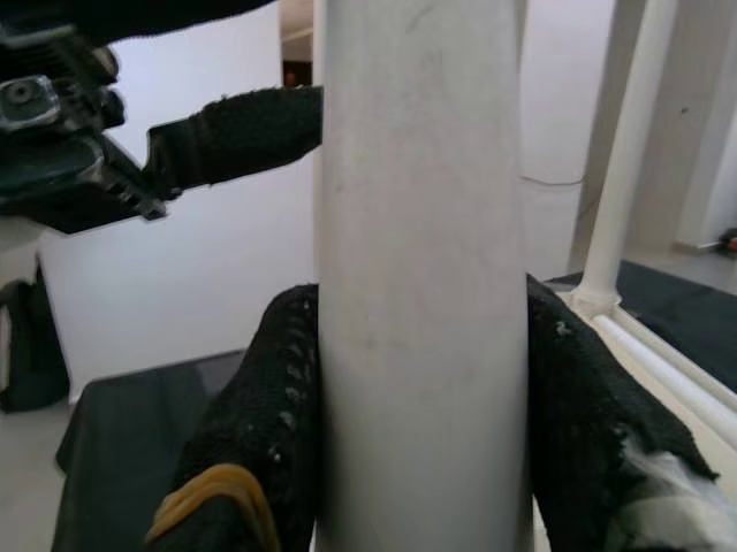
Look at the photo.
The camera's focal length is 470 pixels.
(1) Is it the case that the leg at (x=420, y=276) is closer to the camera than the spot at pixel (x=122, y=496)? Answer yes or no.
Solution: yes
(2) Estimate how far from the lens the spot at pixel (x=486, y=277) is.
Solution: approx. 2.5 in
(3) What distance separates the spot at pixel (x=10, y=60) from the camera?
Solution: approx. 3.6 in
(4) how far away is the spot at pixel (x=77, y=129) from the camera in this shot
Solution: approx. 4.0 in
(5) The spot at pixel (x=312, y=415) vs the spot at pixel (x=95, y=96): is the first one nearer the camera? Answer yes or no.
Solution: yes
(6) More than 17 in between the camera and the spot at pixel (x=711, y=321)? Answer yes or no.
Solution: yes
(7) Give the 3D distance separating the spot at pixel (x=122, y=496) and the leg at (x=420, y=276).
Solution: approx. 13.6 in
(8) how far is the spot at pixel (x=486, y=277) from the spot at pixel (x=711, y=321) in real life
Solution: approx. 25.6 in
